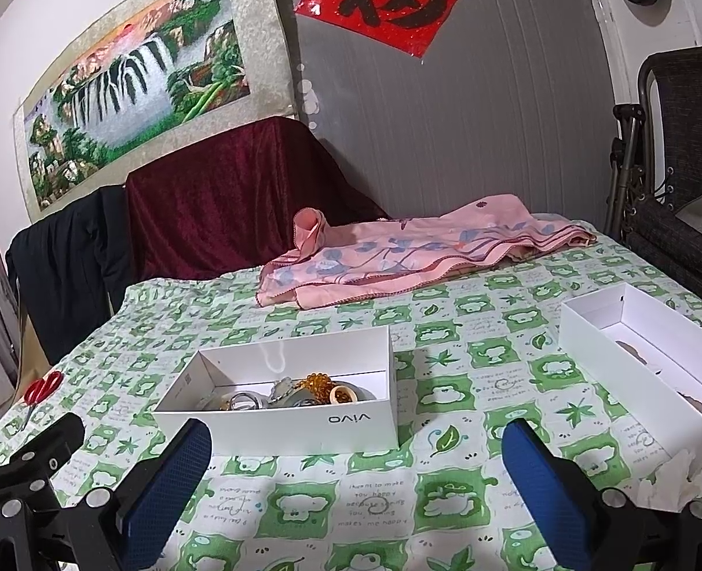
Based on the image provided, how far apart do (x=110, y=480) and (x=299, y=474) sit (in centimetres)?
17.7

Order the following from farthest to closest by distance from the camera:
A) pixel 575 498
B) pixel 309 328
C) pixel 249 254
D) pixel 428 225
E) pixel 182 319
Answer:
pixel 428 225, pixel 249 254, pixel 182 319, pixel 309 328, pixel 575 498

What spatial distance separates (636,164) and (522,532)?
778 millimetres

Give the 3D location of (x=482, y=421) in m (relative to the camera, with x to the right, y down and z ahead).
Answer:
(0.092, 0.094, 0.224)

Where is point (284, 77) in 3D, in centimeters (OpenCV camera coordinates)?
(-15.6, -49.2, 72.5)

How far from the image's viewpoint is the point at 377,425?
0.21 metres

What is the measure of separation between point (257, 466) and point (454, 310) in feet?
0.86

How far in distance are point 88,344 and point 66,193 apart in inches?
30.73

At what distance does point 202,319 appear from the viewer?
520 mm

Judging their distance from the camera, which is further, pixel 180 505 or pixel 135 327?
pixel 135 327

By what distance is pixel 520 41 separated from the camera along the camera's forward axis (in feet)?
2.05

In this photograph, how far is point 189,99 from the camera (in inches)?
30.07

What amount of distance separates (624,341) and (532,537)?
22.0 centimetres

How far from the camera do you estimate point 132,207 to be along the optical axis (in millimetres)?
703

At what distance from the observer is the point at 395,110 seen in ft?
2.47

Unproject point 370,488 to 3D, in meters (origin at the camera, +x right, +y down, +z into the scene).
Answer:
(0.012, 0.123, 0.192)

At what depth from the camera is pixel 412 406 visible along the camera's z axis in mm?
257

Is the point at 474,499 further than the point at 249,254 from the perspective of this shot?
No

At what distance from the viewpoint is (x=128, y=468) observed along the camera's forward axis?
9.20 inches

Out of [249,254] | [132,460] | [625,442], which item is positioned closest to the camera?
[625,442]

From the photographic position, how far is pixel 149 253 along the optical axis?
73.5 centimetres

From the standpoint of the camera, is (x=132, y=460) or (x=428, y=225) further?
(x=428, y=225)
